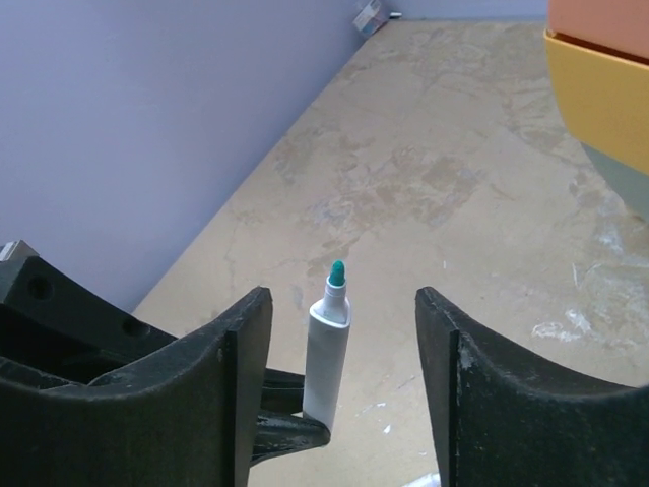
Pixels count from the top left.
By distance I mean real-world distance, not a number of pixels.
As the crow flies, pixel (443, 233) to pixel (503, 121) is 15 cm.
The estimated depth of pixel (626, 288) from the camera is 31 cm.
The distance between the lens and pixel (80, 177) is 64 cm.
